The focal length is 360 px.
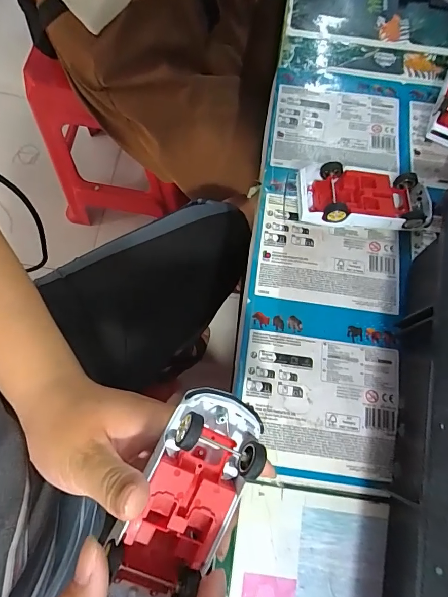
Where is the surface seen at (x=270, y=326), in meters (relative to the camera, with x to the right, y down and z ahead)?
(0.042, 0.025, 0.327)

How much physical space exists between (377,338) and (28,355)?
284 millimetres

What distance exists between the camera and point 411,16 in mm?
447

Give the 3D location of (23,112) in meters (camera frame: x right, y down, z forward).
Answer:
(-0.697, -0.644, 1.252)

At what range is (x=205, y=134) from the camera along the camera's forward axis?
2.061 ft

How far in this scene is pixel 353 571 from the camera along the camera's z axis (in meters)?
0.27

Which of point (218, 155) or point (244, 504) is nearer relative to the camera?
point (244, 504)

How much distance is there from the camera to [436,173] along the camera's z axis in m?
0.38

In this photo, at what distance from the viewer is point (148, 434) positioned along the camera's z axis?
0.694ft

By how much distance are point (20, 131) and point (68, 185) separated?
517mm

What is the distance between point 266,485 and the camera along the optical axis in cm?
29.0

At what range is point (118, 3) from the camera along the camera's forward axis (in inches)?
17.21

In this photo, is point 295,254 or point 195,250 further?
point 195,250

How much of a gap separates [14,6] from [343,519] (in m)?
1.96

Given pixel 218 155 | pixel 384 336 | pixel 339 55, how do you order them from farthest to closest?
pixel 218 155, pixel 339 55, pixel 384 336

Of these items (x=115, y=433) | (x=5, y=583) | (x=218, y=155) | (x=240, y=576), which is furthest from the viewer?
(x=218, y=155)

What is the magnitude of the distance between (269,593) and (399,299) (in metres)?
0.26

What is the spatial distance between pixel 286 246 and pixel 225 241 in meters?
0.16

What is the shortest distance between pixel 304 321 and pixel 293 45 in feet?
1.10

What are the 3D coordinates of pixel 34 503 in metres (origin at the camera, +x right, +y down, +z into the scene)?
(-0.136, 0.147, 0.259)

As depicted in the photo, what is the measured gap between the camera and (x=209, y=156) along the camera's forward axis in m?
0.65

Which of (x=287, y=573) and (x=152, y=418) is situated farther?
(x=287, y=573)

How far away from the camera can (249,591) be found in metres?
0.27
